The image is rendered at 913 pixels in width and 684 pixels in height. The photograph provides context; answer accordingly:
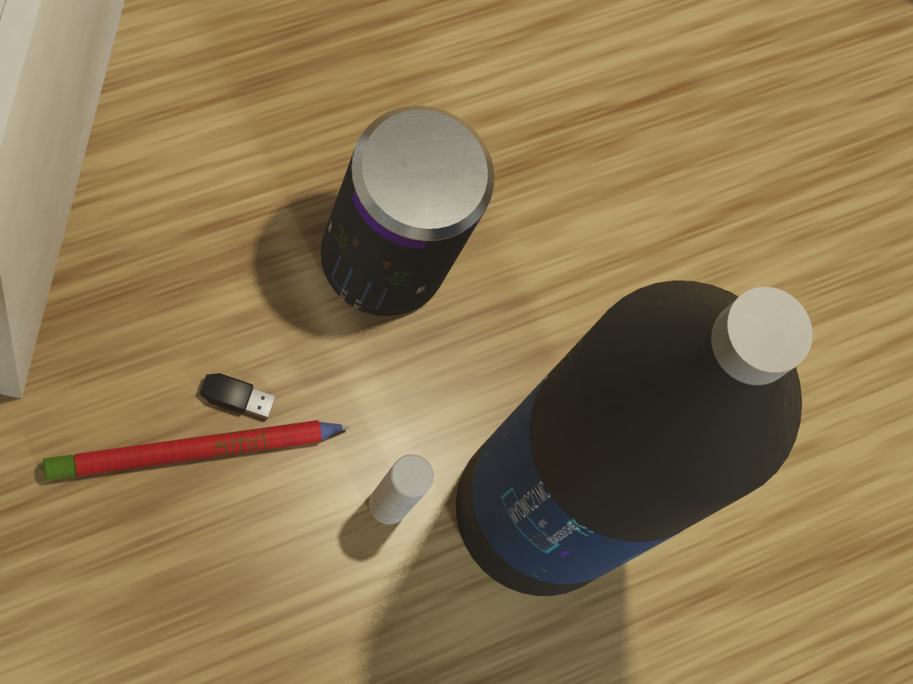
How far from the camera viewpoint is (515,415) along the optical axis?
0.743 m

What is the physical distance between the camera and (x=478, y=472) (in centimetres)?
79.6

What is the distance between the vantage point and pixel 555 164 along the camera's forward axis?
908mm

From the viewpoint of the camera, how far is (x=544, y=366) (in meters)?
0.873

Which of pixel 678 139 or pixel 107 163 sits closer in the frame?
pixel 107 163

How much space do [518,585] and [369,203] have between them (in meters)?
0.208

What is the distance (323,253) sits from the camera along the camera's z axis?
2.791ft

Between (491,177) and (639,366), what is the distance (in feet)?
0.629

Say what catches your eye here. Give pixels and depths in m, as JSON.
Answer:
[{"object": "can", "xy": [405, 209], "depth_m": 0.751}, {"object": "cylinder", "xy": [401, 489], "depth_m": 0.768}]

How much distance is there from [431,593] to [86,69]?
30.1 centimetres

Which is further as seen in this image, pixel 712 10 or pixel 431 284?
pixel 712 10

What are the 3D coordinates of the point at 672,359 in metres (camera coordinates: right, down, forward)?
(0.076, 0.006, 0.589)

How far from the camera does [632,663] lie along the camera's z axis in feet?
2.746

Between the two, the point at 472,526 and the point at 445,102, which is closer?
the point at 472,526

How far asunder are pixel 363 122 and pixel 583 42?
137 mm

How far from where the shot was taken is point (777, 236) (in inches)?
36.33

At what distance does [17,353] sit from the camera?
0.756 m

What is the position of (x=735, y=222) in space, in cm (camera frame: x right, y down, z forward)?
(15.3, -6.6, 92.0)
